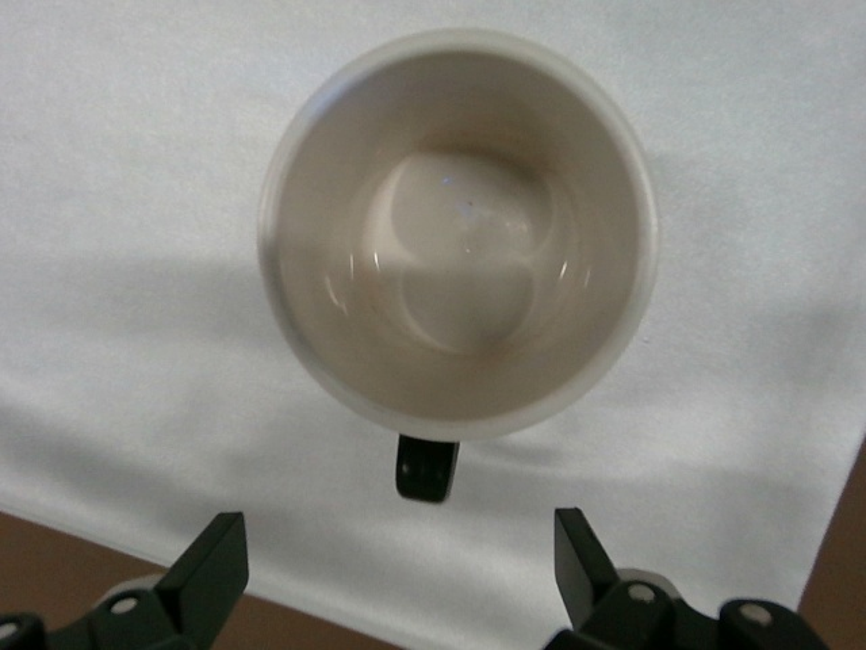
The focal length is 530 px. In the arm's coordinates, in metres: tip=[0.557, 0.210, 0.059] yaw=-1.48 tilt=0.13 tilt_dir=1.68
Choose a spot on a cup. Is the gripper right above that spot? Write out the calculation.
Cup: at (458, 230)
Where the gripper would land: (406, 506)
Offset right in the picture: about 0.014 m
Offset up in the picture: about 0.091 m
Picture right, in the arm's axes = (cos(yaw), sin(yaw)) = (cos(-1.48), sin(-1.48)) = (0.091, -0.996)
Picture up, in the arm's axes = (-sin(yaw), cos(yaw)) = (0.996, 0.091)
Move = offset right * picture right + offset up * picture up = 0.014 * (0.091, -0.996) + 0.091 * (0.996, 0.091) = (0.092, -0.006) m
Goal = tip + move = (0.557, 0.210) + (0.092, -0.006) = (0.649, 0.204) m
Distance to move = sqrt(0.092^2 + (-0.006)^2) = 0.092 m
Lined up (within 0.02 m)? 0.092 >= 0.02, so no
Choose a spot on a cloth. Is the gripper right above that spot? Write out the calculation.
Cloth: at (160, 406)
Where the gripper would land: (406, 506)
Offset right in the picture: about -0.115 m
Offset up in the picture: about 0.019 m
Picture right, in the arm's axes = (cos(yaw), sin(yaw)) = (cos(-1.48), sin(-1.48)) = (0.091, -0.996)
Picture up, in the arm's axes = (-sin(yaw), cos(yaw)) = (0.996, 0.091)
Move = offset right * picture right + offset up * picture up = -0.115 * (0.091, -0.996) + 0.019 * (0.996, 0.091) = (0.008, 0.116) m
Goal = tip + move = (0.557, 0.210) + (0.008, 0.116) = (0.565, 0.326) m
Distance to move = sqrt(0.008^2 + 0.116^2) = 0.116 m
Lined up (within 0.02 m)? 0.116 >= 0.02, so no
